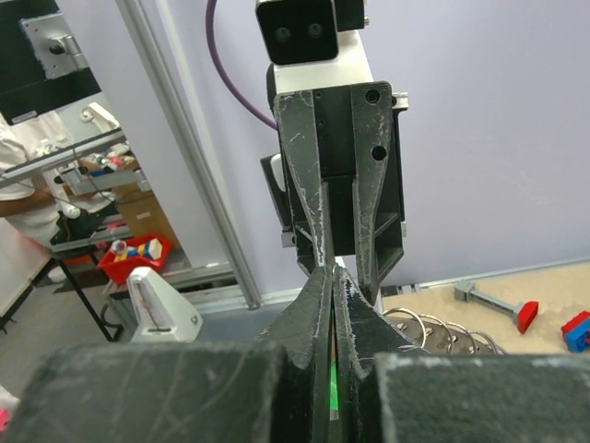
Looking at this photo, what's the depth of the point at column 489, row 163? 30.2 in.
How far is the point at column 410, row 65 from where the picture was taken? 27.2 in.
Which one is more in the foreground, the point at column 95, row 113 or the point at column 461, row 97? The point at column 461, row 97.
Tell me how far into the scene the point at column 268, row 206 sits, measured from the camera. 34.7 in.
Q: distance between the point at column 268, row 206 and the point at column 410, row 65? 15.9 in.
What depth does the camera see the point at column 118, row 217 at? 62.5 in.
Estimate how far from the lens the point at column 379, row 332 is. 3.3 in.
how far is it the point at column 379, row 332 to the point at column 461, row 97 28.8 in.
